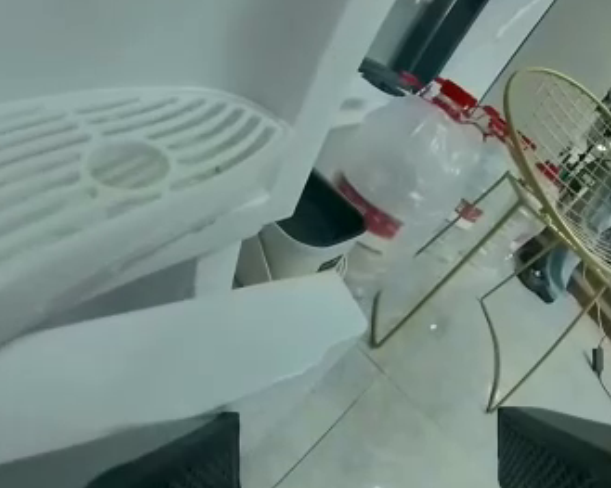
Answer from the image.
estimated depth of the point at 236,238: 14.1 cm.
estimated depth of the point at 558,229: 36.3 cm.
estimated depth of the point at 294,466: 38.1 cm.
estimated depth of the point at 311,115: 11.9 cm.
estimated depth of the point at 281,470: 37.2 cm.
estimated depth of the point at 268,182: 13.0 cm.
